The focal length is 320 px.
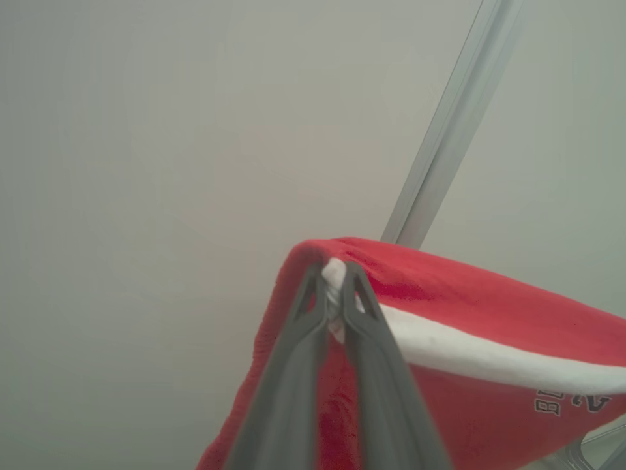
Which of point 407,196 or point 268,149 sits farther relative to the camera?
point 407,196

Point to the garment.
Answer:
(508,313)

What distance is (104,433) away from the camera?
37.7cm

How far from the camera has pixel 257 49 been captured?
0.29 metres

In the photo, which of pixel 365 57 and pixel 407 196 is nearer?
pixel 365 57

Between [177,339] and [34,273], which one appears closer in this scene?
[34,273]

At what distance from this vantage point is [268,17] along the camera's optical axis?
28.0 cm

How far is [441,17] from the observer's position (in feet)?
1.09

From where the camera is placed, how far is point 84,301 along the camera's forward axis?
0.32m

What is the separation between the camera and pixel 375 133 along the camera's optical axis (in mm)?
362

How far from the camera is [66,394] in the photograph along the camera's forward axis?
0.34 meters

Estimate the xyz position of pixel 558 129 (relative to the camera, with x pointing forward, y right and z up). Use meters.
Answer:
(0.421, 0.344, 0.149)

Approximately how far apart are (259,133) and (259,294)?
0.602ft

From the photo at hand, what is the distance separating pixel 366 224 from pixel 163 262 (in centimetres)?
23.3

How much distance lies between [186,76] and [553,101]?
446mm

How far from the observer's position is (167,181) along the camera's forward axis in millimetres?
303

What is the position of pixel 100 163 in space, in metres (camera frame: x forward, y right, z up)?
(0.279, -0.176, 0.059)

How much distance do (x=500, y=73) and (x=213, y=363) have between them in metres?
0.50
